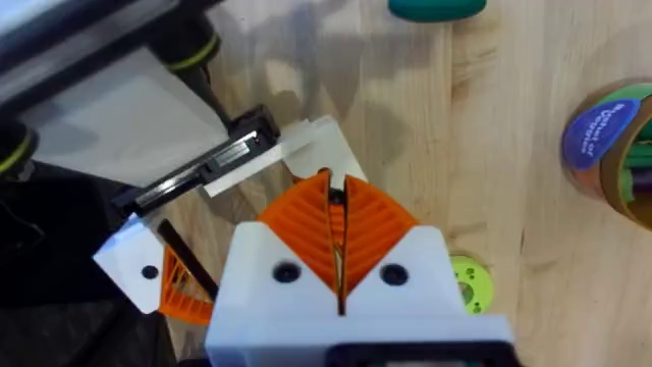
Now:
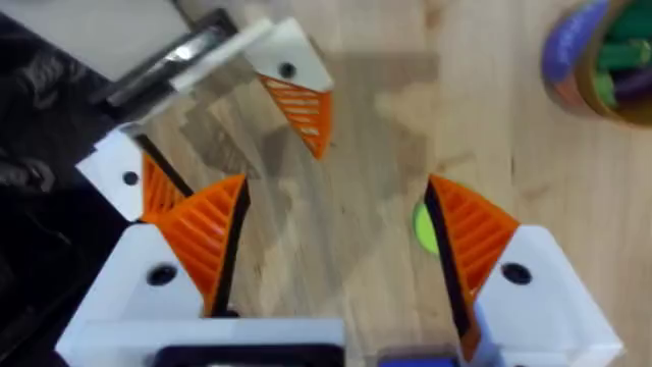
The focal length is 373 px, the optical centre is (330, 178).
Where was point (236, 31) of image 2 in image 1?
[276, 136]
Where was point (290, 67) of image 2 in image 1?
[327, 169]
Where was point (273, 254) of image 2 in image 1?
hidden
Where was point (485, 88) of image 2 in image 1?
[503, 162]
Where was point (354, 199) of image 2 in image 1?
hidden
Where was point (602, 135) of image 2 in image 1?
[612, 216]
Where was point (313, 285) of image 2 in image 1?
hidden
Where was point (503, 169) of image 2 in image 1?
[513, 242]
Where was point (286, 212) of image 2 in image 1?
hidden
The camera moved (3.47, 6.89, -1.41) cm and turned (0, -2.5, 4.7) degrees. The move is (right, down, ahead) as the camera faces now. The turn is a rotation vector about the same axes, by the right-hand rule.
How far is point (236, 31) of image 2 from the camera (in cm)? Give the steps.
In image 1: (276, 136)
Lens distortion: small
Corrected for the turn = (276, 136) rotated by (0, 2.5, -4.7) degrees = (289, 140)
Disparity in y = 140 - 31 = 109 px
Pixels from centre = 140 - 178 = -38 px
Depth = (focal length * move down - pixels from centre * move ahead) / disparity = (373 * 6.89 - (-38) * (-1.41)) / 109 = (2569.97 - 53.58) / 109 = 2516.39 / 109 = 23.1 cm
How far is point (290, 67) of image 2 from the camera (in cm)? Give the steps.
In image 1: (327, 169)
Lens distortion: small
Corrected for the turn = (327, 169) rotated by (0, 2.5, -4.7) degrees = (343, 169)
Disparity in y = 169 - 67 = 102 px
Pixels from centre = 169 - 178 = -9 px
Depth = (focal length * move down - pixels from centre * move ahead) / disparity = (373 * 6.89 - (-9) * (-1.41)) / 102 = (2569.97 - 12.69) / 102 = 2557.28 / 102 = 25.1 cm
